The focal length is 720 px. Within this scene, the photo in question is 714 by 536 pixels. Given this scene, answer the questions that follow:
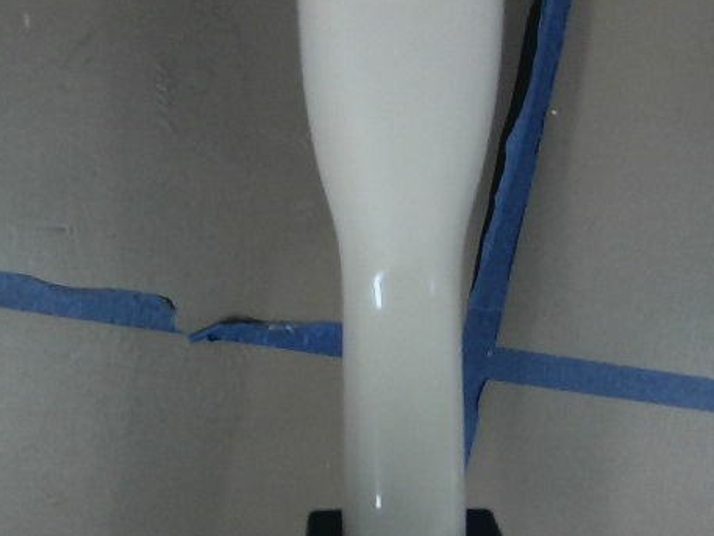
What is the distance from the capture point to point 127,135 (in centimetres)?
18.4

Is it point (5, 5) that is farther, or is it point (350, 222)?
point (5, 5)

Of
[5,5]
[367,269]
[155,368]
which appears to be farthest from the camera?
[155,368]

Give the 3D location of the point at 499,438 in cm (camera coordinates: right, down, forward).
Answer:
(4.1, 4.9, 20.7)

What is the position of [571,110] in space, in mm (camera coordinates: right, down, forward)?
(55, -41, 187)

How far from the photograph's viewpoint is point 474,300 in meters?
0.20

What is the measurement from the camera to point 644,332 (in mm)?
203

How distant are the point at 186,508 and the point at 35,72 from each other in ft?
0.41

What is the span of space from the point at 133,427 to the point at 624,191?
14.9cm

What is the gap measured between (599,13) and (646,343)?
0.296ft

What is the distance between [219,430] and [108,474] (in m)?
0.03

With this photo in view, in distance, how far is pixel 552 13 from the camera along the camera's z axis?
18.0 cm

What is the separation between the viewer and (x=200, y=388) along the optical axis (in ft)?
0.66

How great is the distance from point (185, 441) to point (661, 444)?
13.9 centimetres

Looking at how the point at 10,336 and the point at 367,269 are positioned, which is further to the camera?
the point at 10,336

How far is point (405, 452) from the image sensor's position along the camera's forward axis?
0.13 m

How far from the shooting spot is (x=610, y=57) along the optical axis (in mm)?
185

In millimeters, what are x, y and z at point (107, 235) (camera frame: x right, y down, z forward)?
(-66, -9, 189)

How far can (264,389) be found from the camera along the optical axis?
20.1 centimetres

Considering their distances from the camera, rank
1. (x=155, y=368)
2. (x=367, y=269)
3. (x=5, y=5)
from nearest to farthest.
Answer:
(x=367, y=269)
(x=5, y=5)
(x=155, y=368)

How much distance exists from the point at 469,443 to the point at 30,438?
0.12 metres

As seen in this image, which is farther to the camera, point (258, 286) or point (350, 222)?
point (258, 286)

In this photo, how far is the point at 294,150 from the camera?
0.616 ft
